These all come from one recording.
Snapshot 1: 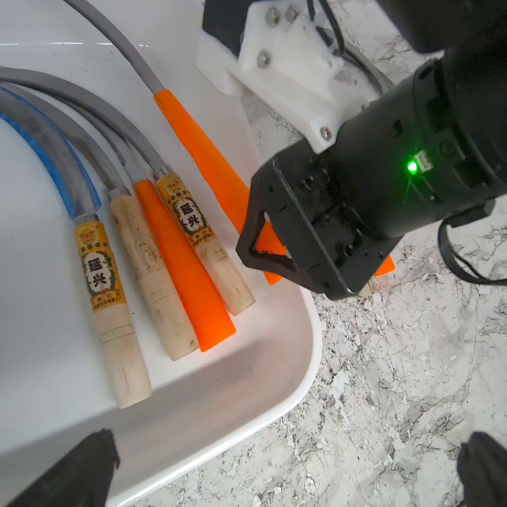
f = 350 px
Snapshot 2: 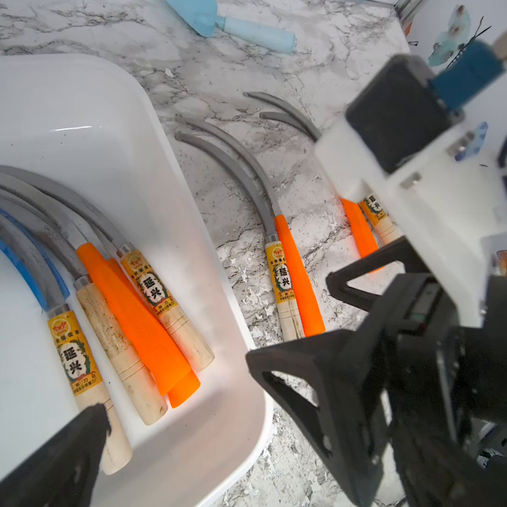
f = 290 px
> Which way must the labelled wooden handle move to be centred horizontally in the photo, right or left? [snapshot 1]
right
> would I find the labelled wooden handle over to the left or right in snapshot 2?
left
